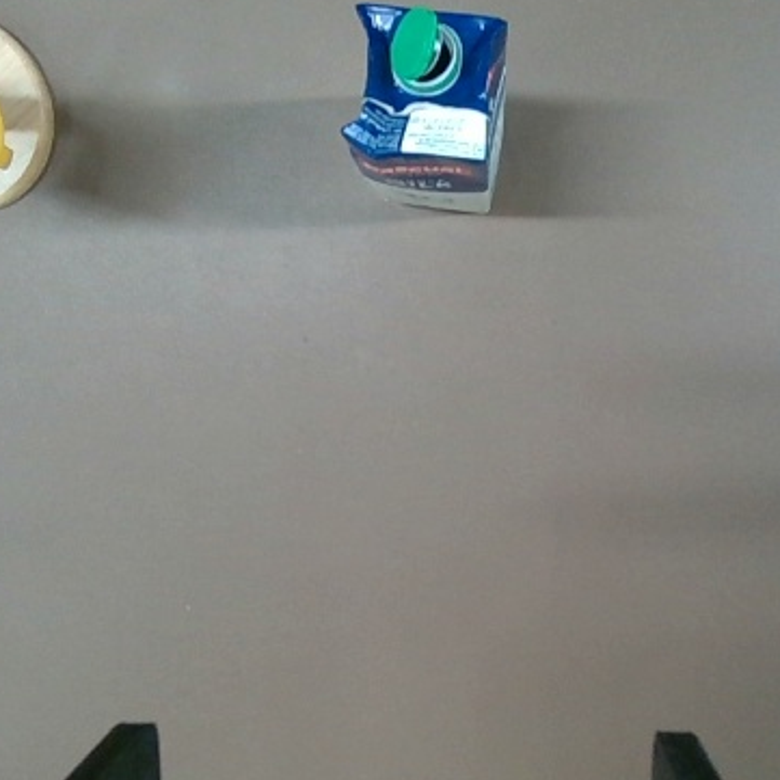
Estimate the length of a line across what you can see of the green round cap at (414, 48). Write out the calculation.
Real size: about 3.1 cm
Edge pixels: (414, 9), (414, 81)
Apparent size = 81 - 9 = 72 px
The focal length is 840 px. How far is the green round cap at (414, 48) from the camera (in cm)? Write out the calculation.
Depth = focal length * real size / apparent size = 840 * 3.1 / 72 = 36.2 cm
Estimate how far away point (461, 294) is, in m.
0.595
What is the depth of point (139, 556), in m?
0.640
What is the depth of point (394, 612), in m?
0.645
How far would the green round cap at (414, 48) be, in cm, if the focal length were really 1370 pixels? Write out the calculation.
Depth = focal length * real size / apparent size = 1370 * 3.1 / 72 = 59.0 cm
